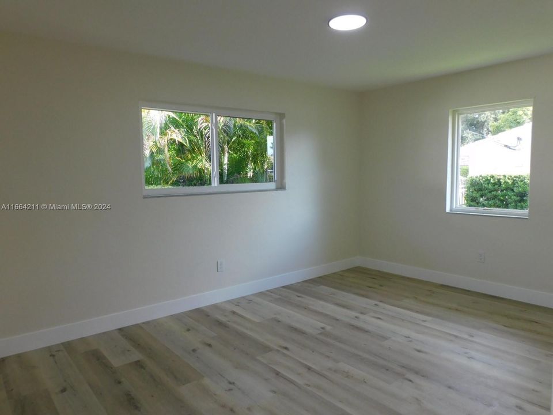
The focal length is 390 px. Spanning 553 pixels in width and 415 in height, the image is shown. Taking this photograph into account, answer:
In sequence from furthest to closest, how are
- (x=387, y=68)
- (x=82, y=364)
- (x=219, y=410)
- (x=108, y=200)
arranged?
(x=387, y=68) → (x=108, y=200) → (x=82, y=364) → (x=219, y=410)

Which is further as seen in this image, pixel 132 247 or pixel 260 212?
pixel 260 212

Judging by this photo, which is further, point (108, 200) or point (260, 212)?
point (260, 212)

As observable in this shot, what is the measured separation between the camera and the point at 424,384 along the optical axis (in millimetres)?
2424

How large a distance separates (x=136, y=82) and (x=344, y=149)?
2.77 meters

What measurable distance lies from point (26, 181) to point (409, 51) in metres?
3.26

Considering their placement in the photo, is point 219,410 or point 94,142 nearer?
point 219,410

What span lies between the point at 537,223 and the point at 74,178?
419 centimetres

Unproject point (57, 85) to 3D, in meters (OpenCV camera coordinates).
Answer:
(-1.69, -0.94, 2.97)

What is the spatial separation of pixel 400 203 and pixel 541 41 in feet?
7.36

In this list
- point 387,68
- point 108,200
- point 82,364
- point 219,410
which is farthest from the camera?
point 387,68

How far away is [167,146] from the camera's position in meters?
3.65

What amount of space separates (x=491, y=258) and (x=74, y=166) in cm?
409

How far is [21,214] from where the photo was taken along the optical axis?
114 inches

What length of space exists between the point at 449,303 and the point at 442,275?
2.24 ft

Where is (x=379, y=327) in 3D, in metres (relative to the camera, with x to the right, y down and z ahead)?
(0.89, 1.03, 3.31)

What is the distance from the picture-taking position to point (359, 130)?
5.29m

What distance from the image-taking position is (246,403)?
2.26 metres

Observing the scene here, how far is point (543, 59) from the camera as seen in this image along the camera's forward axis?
355cm

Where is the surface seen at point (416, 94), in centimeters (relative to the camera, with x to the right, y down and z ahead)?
(166, -134, 459)

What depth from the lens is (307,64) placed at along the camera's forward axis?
3.70 meters

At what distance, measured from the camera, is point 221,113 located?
3975 mm

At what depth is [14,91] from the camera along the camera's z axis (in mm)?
2812
